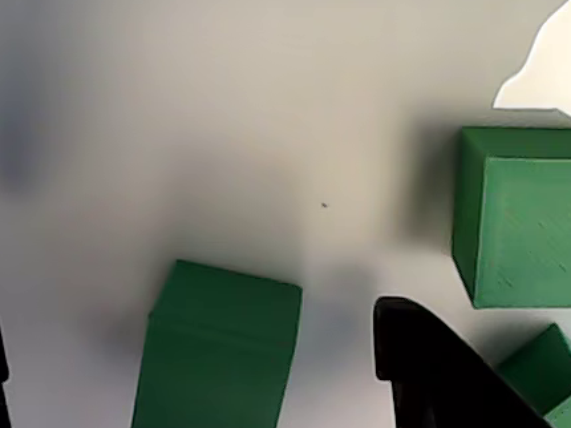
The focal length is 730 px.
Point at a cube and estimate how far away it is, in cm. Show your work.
Pixel: (221, 334)
Endpoints: (145, 346), (287, 377)
Span in the image = √((287 − 145)² + (377 − 346)²) = 145 px
Real span ≈ 2.0 cm
Distance = focal length × real span ÷ span in the image = 730 × 2.0 ÷ 145 = 10.1 cm
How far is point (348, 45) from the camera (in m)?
0.105
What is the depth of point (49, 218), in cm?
11.3
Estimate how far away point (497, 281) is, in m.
0.091
